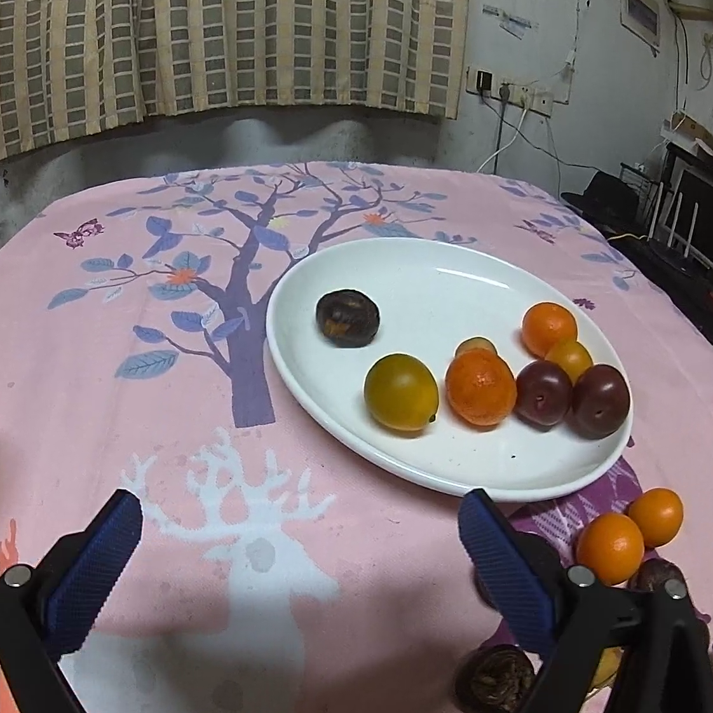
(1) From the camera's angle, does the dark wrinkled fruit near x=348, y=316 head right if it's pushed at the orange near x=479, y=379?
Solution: Yes
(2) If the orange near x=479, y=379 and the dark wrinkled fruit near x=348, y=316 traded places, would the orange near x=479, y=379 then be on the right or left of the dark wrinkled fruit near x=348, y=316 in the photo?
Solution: Left
